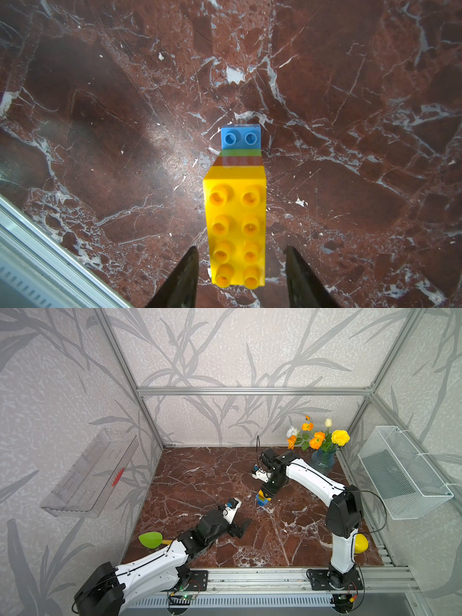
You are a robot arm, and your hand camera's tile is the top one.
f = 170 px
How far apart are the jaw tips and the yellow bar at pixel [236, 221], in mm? 20 mm
